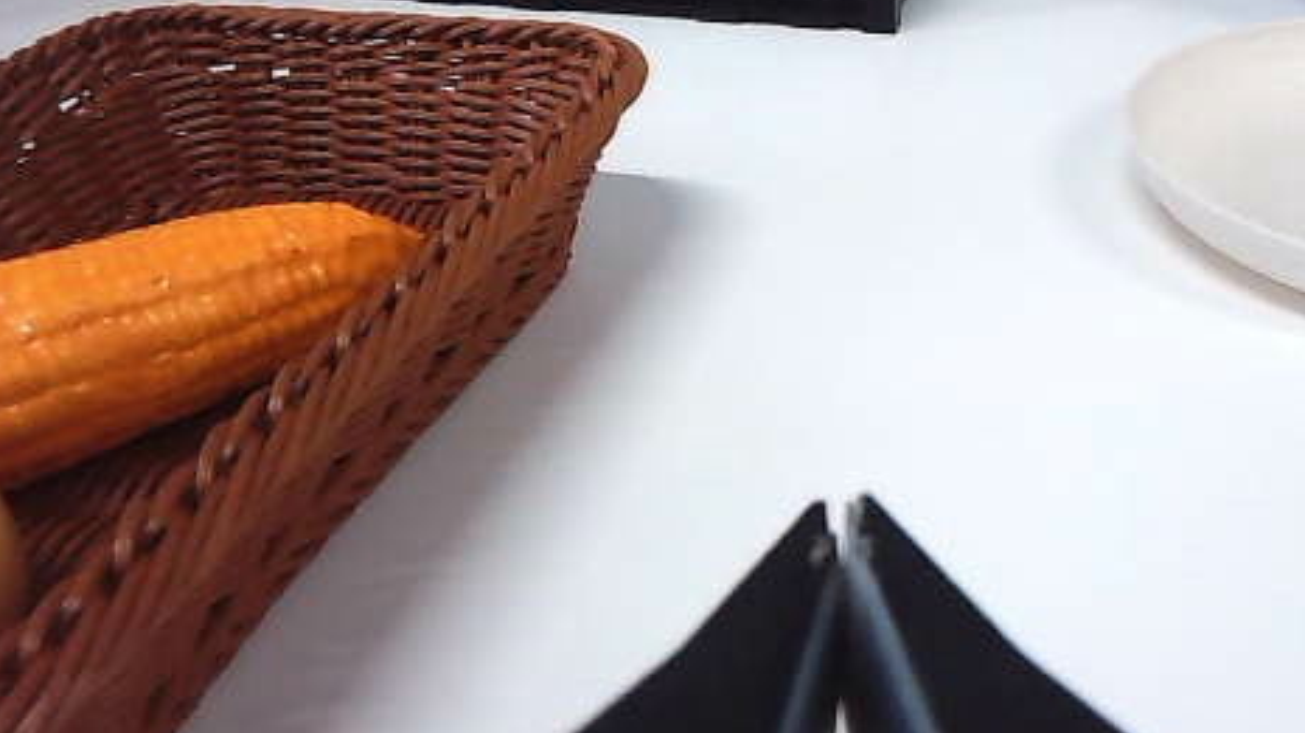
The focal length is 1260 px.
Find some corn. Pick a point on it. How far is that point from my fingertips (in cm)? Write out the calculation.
Where the fingertips would meet: at (854, 592), depth ~ 12.3 cm
Corn: at (136, 329), depth ~ 28.5 cm
Forward = object depth - fingertip depth = 28.5 - 12.3 = 16.2 cm
Right of the fingertips ~ -16.0 cm
Down from the fingertips ~ -2.0 cm
Straight-line distance = sqrt(forward**2 + right**2 + down**2) = sqrt(16.2**2 + (-16.0)**2 + (-2.0)**2) = 22.9 cm
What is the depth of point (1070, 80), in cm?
52.4
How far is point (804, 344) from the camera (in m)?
0.362
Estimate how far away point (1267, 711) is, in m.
0.248
